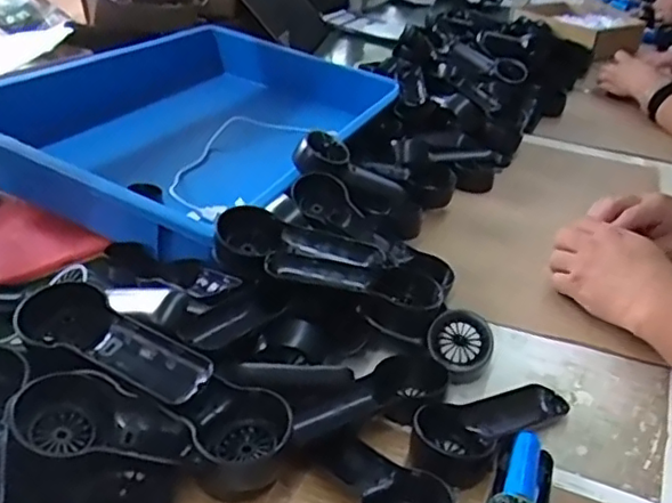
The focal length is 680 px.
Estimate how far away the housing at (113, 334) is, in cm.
47.2
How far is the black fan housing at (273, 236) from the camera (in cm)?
60.8
